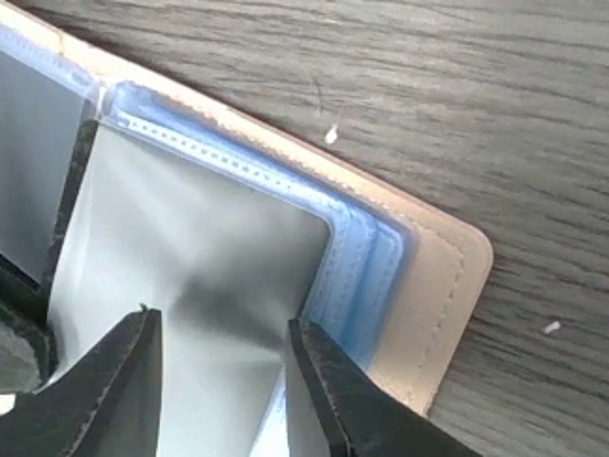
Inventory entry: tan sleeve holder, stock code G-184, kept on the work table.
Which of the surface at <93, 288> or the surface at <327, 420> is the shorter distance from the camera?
The surface at <327, 420>
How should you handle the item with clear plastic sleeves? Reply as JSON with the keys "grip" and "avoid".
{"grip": "pinch the tan border gently", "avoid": "creasing or tearing the clear plastic"}
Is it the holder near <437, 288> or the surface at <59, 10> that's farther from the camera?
The surface at <59, 10>
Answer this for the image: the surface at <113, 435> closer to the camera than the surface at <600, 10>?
Yes
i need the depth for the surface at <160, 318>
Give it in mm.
154 millimetres
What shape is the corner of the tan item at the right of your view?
The corner is rounded.
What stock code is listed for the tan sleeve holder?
The stock code listed is G-184.
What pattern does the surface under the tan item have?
It has a streaky wood-grain pattern.
